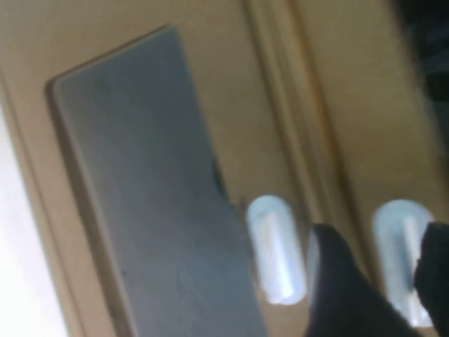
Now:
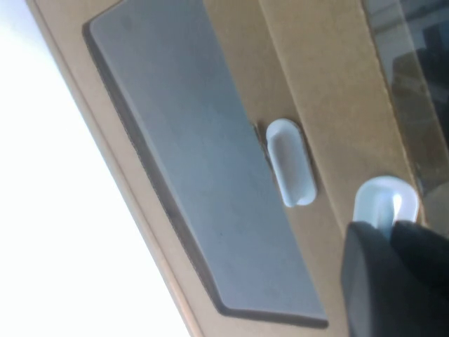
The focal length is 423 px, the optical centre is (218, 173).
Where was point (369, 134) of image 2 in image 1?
out of view
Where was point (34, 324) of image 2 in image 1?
out of view
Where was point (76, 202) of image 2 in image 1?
out of view
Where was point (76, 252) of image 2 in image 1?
out of view
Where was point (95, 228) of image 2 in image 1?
out of view
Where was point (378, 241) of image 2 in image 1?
on the gripper
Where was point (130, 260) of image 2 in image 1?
out of view
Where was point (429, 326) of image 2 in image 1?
on the gripper
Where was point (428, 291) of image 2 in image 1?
on the gripper
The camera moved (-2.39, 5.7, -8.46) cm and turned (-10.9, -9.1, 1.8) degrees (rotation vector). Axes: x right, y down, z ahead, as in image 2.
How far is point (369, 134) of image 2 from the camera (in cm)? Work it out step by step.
Same point in image 1: out of view, so can't triangulate
Estimated depth ~ 11.5 cm
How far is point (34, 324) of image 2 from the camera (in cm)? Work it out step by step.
Same point in image 1: out of view, so can't triangulate
Estimated depth ~ 21.5 cm
